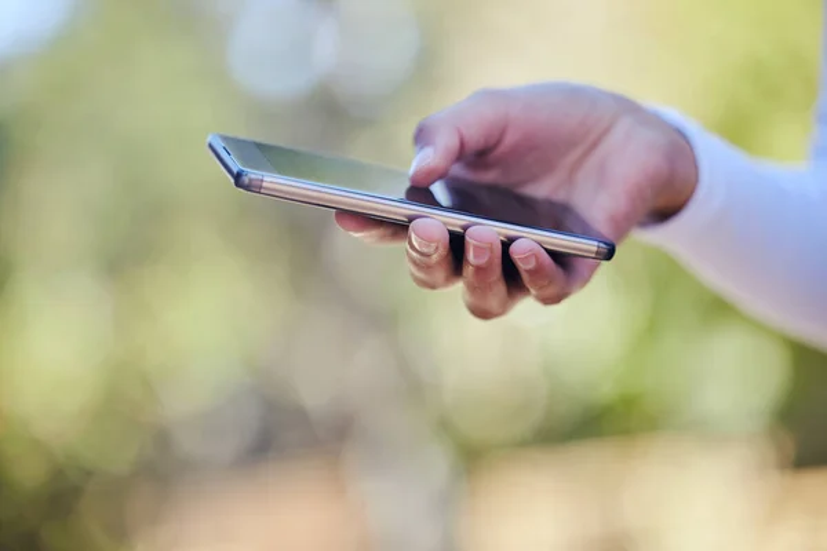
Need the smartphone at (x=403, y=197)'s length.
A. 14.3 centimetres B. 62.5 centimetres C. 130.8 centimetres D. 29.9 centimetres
A.
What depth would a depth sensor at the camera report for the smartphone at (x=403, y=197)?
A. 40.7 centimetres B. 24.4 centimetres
A.
